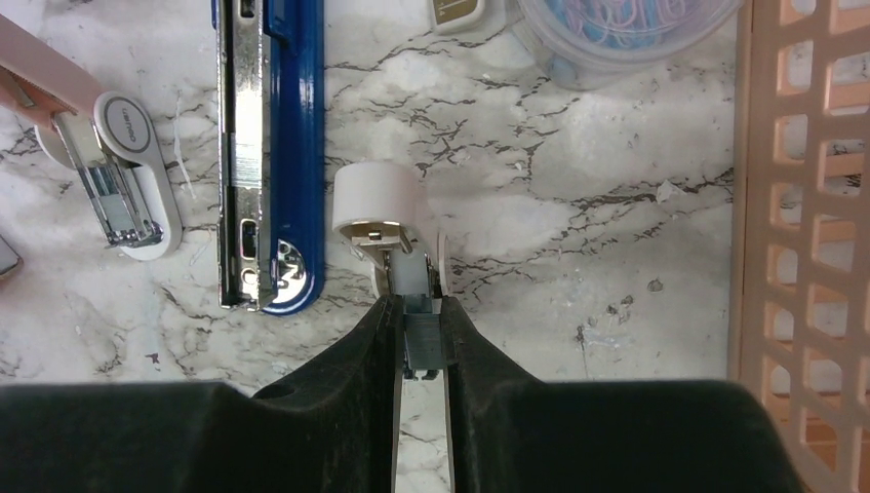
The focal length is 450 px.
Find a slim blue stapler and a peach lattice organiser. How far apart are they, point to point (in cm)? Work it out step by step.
Slim blue stapler: pixel (270, 30), depth ≈ 14.2 cm
Peach lattice organiser: pixel (787, 295), depth ≈ 14.4 cm
Offset in the image plane ≈ 18.8 cm
Depth offset = 14.4 − 14.2 = 0.2 cm
Total distance = √(offset in the image plane² + depth offset²) = √(18.8² + 0.2²) = 18.8 cm
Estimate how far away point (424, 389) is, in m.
0.197
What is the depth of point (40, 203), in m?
0.194
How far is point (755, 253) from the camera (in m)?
0.158
